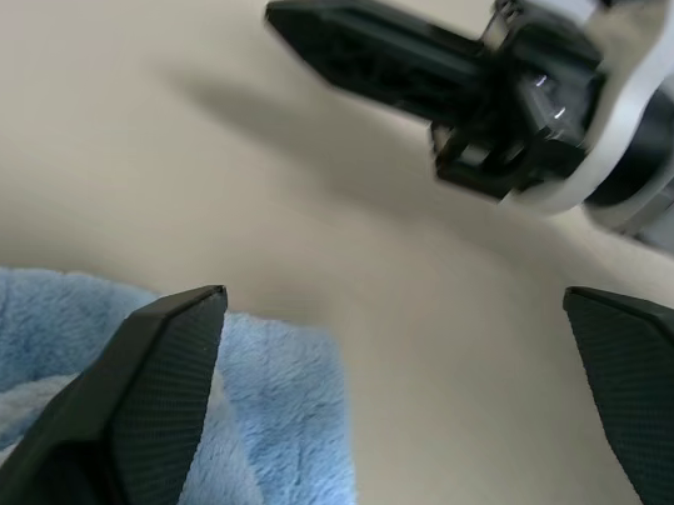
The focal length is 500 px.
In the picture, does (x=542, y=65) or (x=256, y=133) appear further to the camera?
(x=256, y=133)

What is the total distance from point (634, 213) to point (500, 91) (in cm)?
6.7

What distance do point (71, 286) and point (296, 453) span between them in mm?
69

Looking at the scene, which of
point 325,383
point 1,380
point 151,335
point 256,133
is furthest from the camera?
point 256,133

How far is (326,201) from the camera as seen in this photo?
0.693 feet

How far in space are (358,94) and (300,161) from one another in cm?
6.1

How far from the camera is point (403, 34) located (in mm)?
151

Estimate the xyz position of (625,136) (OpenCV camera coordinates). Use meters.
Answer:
(0.087, -0.035, 0.146)

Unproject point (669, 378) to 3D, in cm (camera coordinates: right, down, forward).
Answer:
(4.8, 1.8, 7.0)

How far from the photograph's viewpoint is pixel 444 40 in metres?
0.15

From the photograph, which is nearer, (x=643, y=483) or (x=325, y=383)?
(x=643, y=483)

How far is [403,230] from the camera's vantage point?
0.22 metres

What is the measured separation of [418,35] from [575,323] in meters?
0.10

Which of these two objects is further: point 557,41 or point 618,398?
point 557,41

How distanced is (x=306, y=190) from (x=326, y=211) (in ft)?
0.04

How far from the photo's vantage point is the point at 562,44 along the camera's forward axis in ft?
0.47

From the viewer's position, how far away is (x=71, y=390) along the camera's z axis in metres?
0.06

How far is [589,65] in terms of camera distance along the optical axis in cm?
14.5

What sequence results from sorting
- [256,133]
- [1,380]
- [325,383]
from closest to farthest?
[1,380], [325,383], [256,133]

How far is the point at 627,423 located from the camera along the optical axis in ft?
0.26

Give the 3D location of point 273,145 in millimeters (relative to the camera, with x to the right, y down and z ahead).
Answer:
(-28, -47, 218)

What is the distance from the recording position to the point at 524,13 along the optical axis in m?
0.15
